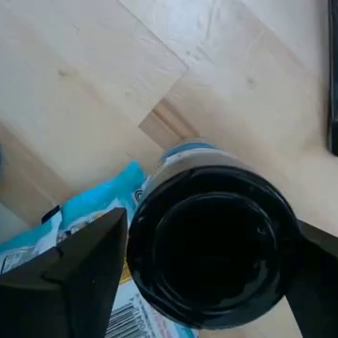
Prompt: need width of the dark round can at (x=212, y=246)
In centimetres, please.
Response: 4.5

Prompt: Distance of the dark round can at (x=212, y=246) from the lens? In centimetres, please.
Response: 7.7

